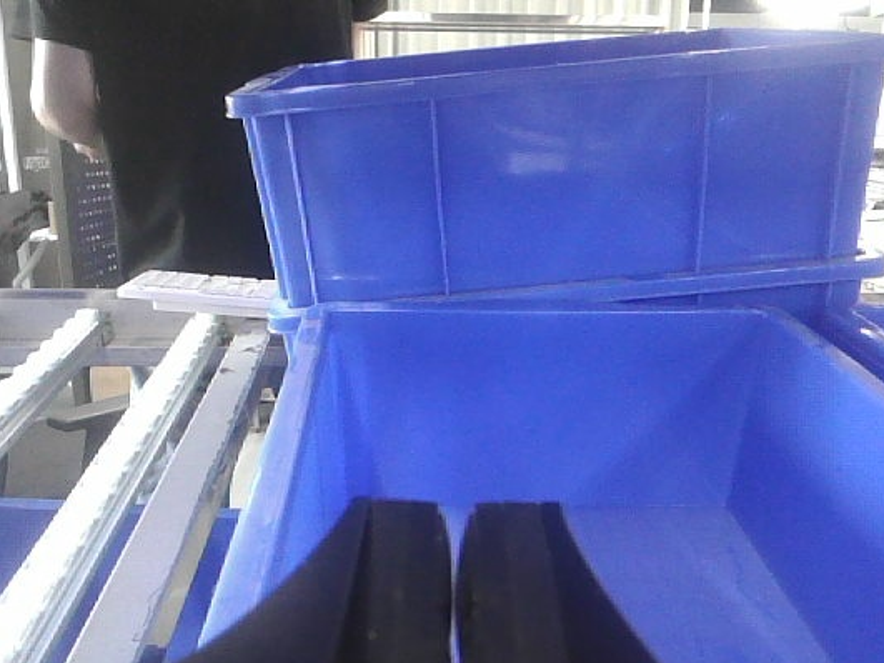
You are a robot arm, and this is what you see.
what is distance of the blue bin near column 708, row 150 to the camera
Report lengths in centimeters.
57.4 cm
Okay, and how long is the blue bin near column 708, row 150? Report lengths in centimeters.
43.0 cm
